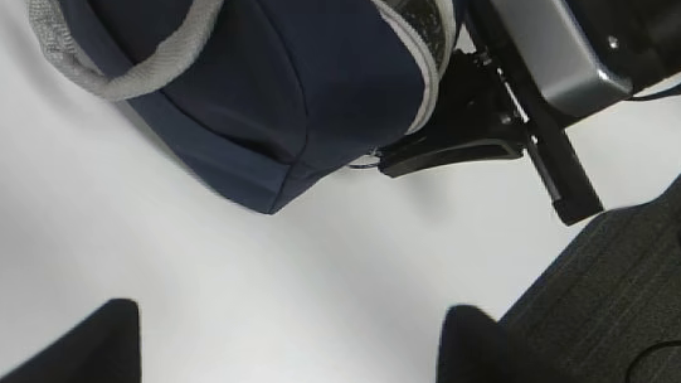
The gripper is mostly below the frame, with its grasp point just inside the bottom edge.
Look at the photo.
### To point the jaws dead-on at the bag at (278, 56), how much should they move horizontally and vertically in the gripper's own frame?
Left: 1cm, up: 5cm.

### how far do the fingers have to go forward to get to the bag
11cm.

